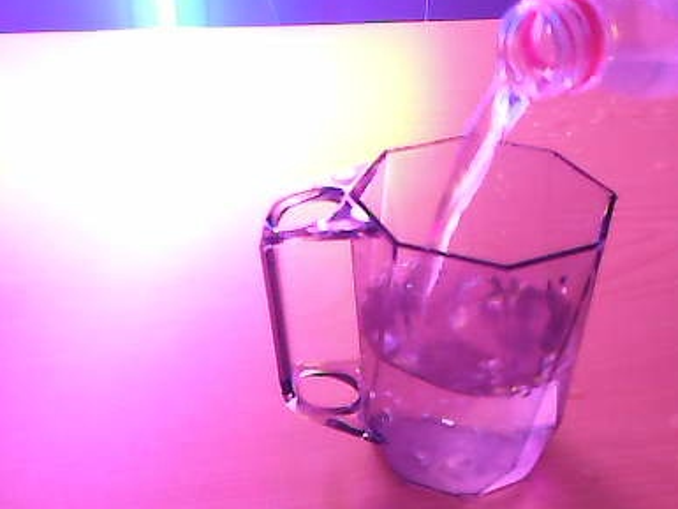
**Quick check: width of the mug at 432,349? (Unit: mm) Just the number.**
100

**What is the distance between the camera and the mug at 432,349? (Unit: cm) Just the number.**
23.9

